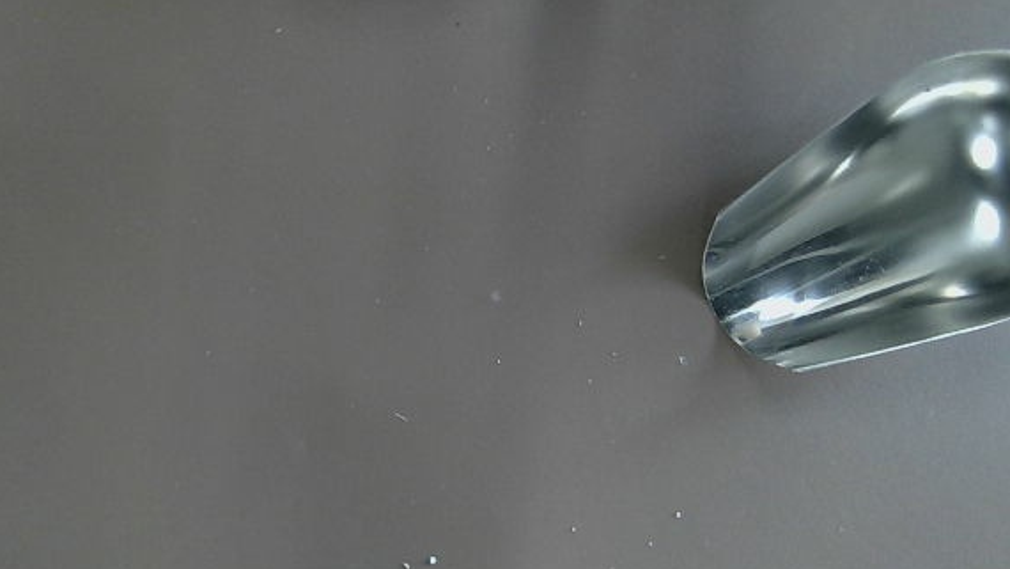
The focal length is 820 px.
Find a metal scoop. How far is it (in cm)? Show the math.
Position in the image: (913, 226)
Endpoints: (866, 103), (926, 340)
Size in pixels = sqrt((926 - 866)^2 + (340 - 103)^2) = 244 px
True size ≈ 9.4 cm
Distance = focal length * true size / size in pixels = 820 * 9.4 / 244 = 31.6 cm
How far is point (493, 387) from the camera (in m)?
0.341
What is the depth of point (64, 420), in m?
0.352
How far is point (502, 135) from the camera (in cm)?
34.5
